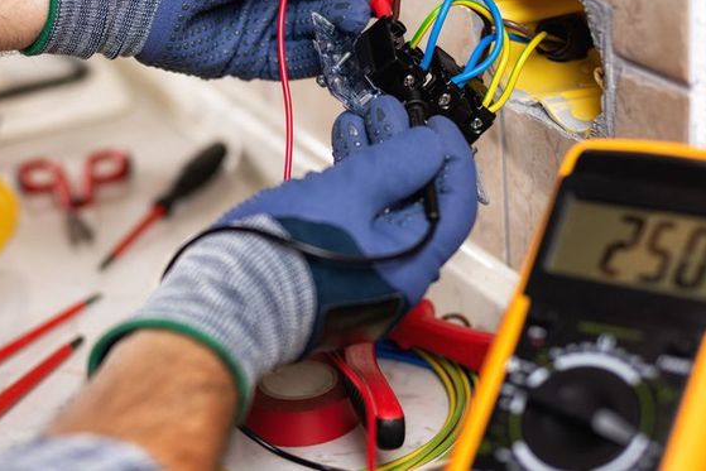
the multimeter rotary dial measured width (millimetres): 47
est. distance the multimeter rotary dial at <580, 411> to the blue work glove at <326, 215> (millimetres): 128
